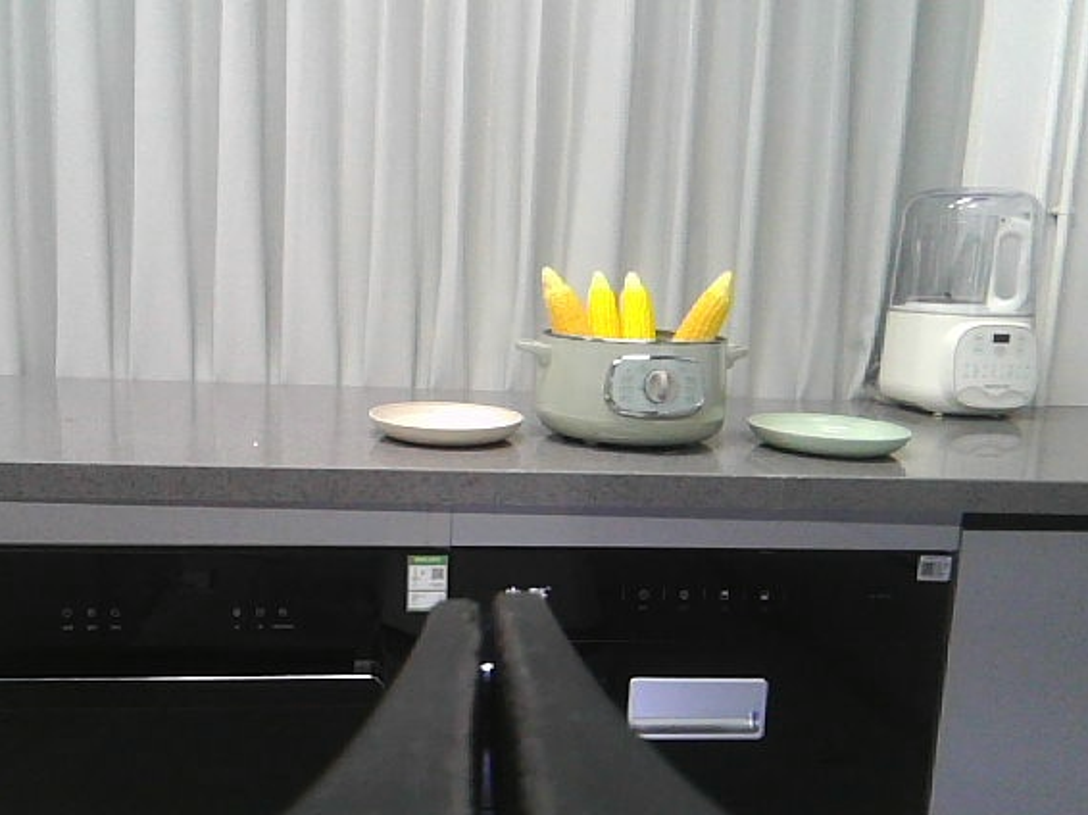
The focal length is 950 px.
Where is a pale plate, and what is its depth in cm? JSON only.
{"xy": [414, 421], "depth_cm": 118.3}
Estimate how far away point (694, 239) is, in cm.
164.9
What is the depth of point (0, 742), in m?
1.018
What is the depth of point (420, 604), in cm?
104.7
